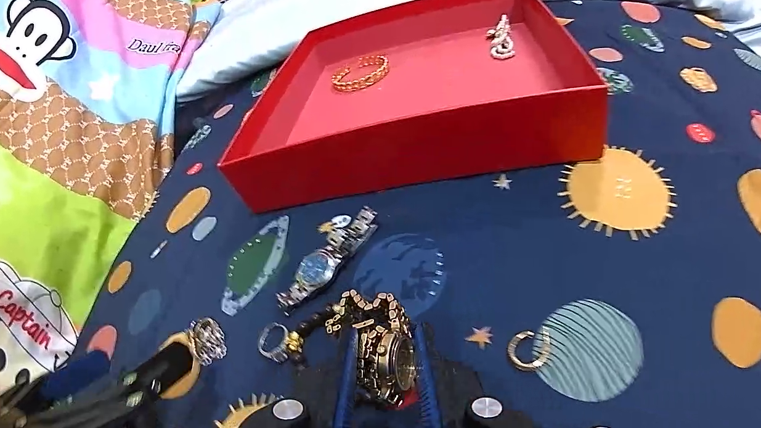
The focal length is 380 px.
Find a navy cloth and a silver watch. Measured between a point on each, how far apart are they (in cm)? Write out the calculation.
Navy cloth: pixel (493, 252), depth ≈ 19.1 cm
Silver watch: pixel (318, 269), depth ≈ 21.3 cm
Gap across the image ≈ 9.4 cm
Depth gap = 21.3 - 19.1 = 2.2 cm
Distance = sqrt(gap across the image^2 + depth gap^2) = sqrt(9.4^2 + 2.2^2) = 9.7 cm
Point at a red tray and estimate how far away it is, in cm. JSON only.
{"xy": [451, 110], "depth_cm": 18.7}
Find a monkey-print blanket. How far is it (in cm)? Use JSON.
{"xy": [102, 7], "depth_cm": 47.2}
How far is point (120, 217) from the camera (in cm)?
39.6
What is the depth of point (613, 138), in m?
0.21
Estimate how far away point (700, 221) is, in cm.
15.5
